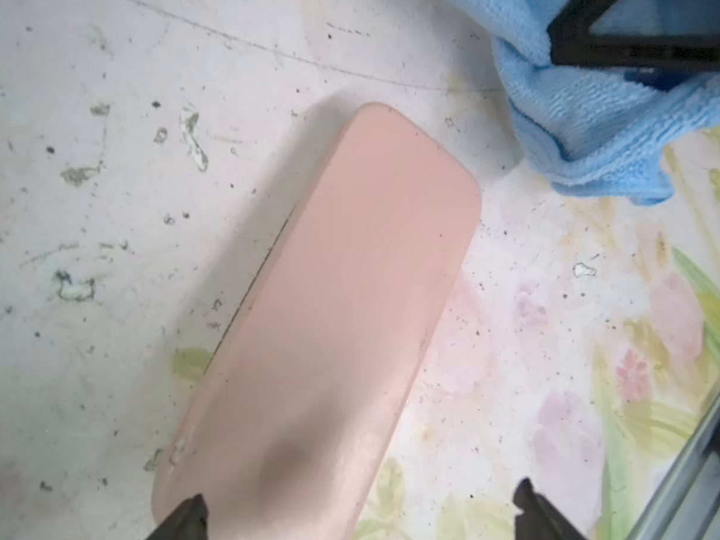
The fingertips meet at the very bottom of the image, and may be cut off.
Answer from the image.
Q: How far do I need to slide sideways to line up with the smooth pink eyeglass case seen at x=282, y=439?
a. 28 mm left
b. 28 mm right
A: a.
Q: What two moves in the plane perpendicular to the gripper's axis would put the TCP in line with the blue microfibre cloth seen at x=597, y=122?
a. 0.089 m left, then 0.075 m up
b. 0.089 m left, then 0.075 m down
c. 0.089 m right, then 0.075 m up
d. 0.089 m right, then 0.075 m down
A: c.
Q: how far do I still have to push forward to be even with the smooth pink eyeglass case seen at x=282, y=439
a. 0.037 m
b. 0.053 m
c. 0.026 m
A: a.
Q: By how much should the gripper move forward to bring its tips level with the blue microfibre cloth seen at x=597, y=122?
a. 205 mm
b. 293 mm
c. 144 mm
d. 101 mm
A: d.
